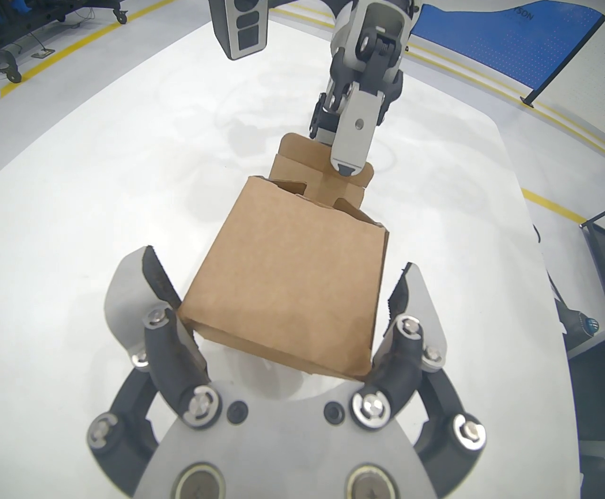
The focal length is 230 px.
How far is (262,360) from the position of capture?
0.507 ft

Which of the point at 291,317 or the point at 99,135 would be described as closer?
the point at 291,317

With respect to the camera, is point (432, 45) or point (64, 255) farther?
point (432, 45)

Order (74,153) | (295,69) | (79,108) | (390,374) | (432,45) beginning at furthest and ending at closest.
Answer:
(432,45) > (295,69) > (79,108) > (74,153) > (390,374)

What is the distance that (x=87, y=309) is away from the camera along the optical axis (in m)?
0.145

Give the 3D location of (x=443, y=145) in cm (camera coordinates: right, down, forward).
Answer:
(24.2, -16.9, 34.3)

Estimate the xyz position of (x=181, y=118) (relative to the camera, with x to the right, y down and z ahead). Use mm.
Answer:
(-122, -152, 249)

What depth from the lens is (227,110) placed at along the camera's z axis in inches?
10.70

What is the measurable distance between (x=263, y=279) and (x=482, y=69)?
11.178 ft

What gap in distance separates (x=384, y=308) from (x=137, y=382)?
0.590ft

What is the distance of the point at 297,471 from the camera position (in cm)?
4.7

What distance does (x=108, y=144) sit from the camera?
21.2cm

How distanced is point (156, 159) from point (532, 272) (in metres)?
0.444

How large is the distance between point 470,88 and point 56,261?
3075mm

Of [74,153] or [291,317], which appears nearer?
[291,317]

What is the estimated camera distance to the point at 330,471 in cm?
4.7

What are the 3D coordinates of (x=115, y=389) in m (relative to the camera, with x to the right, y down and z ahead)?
(-0.104, 0.082, 0.129)

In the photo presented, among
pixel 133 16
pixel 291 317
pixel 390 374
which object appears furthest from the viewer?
pixel 133 16

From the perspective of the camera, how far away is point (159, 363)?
0.068 m

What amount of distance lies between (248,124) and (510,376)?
1.219ft

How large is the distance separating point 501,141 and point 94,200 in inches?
25.04

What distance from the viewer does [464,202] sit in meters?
0.288

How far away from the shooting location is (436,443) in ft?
0.201
